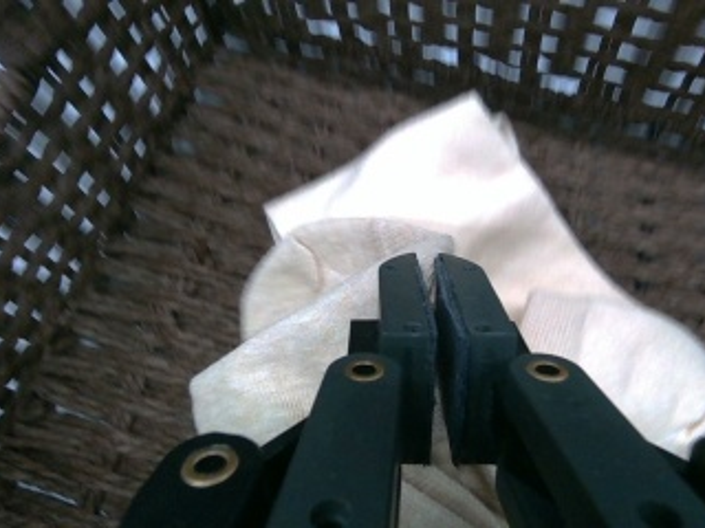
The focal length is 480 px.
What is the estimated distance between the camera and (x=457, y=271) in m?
0.10

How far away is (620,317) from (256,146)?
0.14m

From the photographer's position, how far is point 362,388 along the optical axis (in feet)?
0.22

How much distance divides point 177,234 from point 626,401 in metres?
0.15

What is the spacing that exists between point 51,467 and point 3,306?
53 mm

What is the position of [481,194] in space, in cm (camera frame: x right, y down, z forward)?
(4.1, -2.2, 14.9)

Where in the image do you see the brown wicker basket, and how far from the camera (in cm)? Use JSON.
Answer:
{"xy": [53, 166], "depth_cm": 14.2}

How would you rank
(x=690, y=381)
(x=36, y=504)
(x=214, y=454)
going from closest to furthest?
(x=214, y=454) → (x=690, y=381) → (x=36, y=504)

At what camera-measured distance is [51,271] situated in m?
0.15

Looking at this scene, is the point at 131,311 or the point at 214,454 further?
the point at 131,311

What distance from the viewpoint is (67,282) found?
16.0 centimetres

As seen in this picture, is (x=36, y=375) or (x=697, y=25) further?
(x=36, y=375)

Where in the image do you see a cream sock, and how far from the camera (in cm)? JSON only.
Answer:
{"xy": [470, 179], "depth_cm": 14.9}

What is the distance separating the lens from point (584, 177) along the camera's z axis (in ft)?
0.57

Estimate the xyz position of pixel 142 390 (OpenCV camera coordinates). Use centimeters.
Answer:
(-6.8, 4.1, 15.9)

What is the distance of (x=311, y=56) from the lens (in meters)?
0.20

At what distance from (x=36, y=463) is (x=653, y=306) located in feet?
0.67

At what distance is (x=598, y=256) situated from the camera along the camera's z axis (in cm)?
16.2

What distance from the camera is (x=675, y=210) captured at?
16.5 centimetres
